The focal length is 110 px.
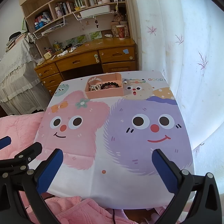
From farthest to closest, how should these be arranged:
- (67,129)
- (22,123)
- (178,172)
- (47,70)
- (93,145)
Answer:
(47,70)
(22,123)
(67,129)
(93,145)
(178,172)

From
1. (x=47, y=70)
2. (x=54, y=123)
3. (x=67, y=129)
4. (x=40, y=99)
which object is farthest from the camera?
(x=40, y=99)

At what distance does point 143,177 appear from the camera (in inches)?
10.18

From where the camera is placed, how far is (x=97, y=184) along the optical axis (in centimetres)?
26.4

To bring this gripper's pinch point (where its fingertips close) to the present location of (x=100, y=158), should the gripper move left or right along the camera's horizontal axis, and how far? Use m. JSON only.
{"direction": "left", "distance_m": 0.033}

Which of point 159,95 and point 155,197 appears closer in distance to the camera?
point 155,197

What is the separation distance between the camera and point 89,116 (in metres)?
0.435

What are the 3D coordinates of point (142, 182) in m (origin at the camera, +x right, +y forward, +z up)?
(0.092, 0.250, -0.203)

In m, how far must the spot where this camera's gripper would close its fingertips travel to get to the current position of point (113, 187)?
0.217

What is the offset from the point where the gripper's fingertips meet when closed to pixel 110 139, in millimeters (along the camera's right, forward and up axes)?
(-2, 229, -51)

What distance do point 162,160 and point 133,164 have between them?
23.6 cm

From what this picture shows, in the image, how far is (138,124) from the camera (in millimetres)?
375

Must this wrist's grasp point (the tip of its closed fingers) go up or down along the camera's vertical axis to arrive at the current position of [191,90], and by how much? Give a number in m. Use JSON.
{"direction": "up", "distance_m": 0.121}

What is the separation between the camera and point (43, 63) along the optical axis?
38.37 inches

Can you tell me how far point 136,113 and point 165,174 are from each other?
340 millimetres

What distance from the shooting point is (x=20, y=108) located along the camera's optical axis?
1.315 meters

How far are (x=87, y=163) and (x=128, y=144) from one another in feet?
0.497

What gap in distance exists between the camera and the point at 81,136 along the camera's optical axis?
0.381 metres

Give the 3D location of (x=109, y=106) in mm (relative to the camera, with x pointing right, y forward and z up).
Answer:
(-11, 450, 22)

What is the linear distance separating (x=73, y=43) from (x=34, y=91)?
0.871 metres

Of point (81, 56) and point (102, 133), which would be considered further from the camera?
point (81, 56)

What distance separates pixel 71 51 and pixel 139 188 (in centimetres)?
120.6

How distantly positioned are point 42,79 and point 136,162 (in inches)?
55.44

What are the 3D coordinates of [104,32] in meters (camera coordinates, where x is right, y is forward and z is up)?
(-0.081, 1.114, 1.068)

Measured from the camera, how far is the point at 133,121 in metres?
0.384

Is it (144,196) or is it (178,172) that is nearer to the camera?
(178,172)

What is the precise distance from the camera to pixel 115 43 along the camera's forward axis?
2.800ft
